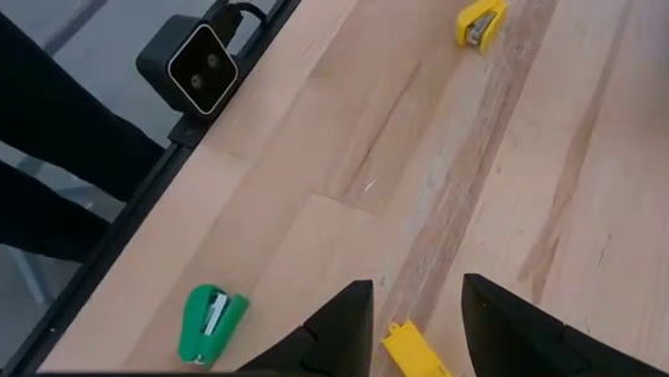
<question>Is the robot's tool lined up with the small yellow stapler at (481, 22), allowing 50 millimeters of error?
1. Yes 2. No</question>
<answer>2.</answer>
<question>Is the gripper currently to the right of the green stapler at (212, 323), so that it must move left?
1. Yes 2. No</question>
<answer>1.</answer>
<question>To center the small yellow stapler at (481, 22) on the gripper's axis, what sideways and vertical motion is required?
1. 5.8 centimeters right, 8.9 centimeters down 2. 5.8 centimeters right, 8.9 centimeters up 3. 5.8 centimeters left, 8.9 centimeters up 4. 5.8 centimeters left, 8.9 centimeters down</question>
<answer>2.</answer>
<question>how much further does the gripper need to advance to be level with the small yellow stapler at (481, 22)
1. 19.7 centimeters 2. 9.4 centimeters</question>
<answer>1.</answer>
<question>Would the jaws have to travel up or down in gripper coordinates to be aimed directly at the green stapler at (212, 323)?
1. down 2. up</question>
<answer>1.</answer>
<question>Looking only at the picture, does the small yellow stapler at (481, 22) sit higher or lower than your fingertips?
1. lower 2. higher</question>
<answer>2.</answer>
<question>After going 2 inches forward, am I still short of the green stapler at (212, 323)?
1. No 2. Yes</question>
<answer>2.</answer>
